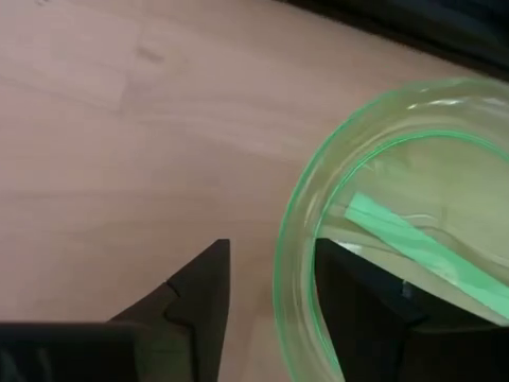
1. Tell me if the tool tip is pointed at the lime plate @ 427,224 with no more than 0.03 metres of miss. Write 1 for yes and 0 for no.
0
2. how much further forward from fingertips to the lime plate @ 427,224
0.025 metres
